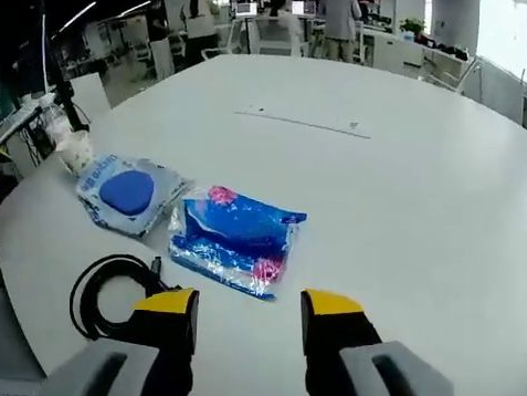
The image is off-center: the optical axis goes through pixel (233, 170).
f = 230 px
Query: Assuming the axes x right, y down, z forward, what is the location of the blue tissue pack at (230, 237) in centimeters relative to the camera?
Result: (-1.4, 5.9, 23.7)
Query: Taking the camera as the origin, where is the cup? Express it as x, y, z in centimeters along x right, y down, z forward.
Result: (-29.2, -4.9, 32.9)
